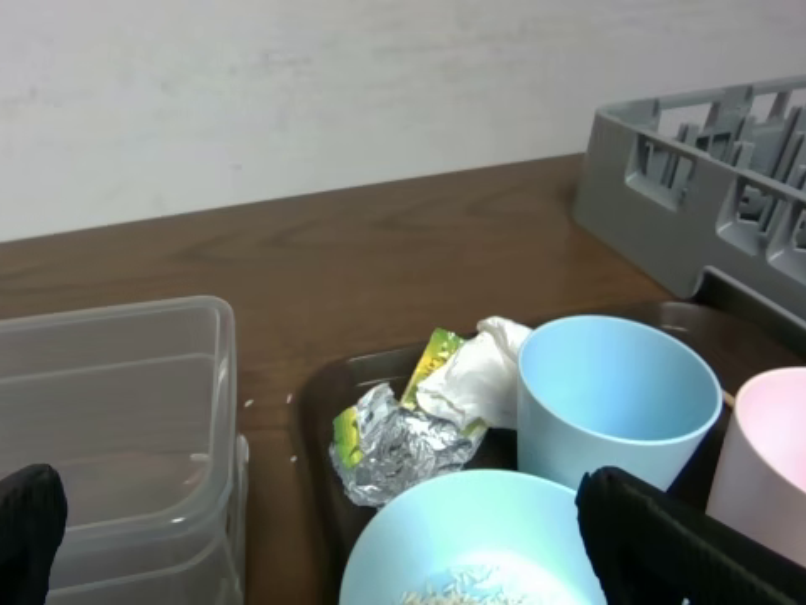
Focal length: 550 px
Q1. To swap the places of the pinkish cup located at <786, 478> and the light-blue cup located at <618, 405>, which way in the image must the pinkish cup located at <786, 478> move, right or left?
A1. Left.

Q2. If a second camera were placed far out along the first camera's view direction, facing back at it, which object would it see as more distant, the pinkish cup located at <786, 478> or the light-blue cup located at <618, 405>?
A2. The pinkish cup.

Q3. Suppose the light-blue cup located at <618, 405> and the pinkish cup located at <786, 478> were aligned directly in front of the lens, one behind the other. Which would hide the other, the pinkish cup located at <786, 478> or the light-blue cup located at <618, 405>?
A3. The pinkish cup.

